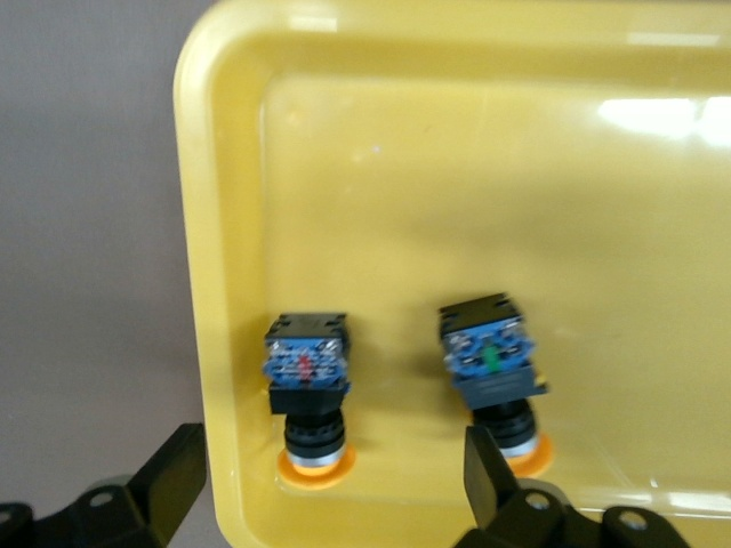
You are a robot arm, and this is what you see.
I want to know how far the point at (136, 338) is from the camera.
21.7 centimetres
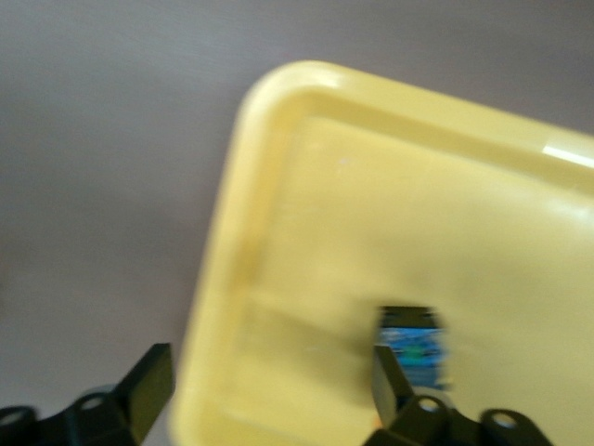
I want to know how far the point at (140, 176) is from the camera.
22.5 centimetres
